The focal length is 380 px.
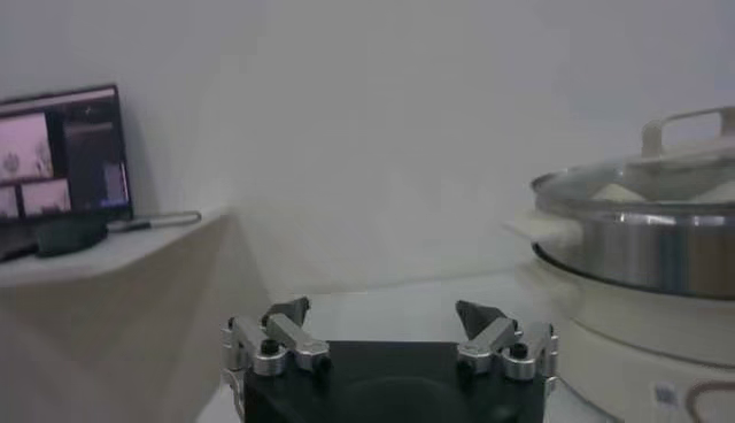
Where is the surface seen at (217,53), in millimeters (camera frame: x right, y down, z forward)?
(-285, -299, 705)

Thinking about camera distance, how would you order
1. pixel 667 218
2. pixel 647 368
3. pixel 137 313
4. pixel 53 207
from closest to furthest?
pixel 667 218 < pixel 647 368 < pixel 53 207 < pixel 137 313

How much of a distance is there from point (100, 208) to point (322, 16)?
0.555 meters

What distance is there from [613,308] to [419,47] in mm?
532

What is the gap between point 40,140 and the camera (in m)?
0.718

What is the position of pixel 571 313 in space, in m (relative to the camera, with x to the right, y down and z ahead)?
(0.205, 0.101, 0.381)

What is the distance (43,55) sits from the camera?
2.379 ft

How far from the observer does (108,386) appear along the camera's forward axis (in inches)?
34.00

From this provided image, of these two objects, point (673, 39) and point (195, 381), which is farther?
point (195, 381)

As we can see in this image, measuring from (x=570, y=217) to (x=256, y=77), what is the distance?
0.595 metres

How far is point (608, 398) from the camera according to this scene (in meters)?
0.360

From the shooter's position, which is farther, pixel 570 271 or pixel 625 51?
pixel 625 51

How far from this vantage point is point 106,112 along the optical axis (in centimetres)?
70.8

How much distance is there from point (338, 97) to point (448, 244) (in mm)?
354

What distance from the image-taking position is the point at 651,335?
12.48 inches

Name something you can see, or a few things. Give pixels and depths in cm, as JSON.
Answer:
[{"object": "covered steamer", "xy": [655, 248], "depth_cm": 29.9}]

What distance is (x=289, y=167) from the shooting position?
739 mm

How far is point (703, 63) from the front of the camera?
64.9 centimetres
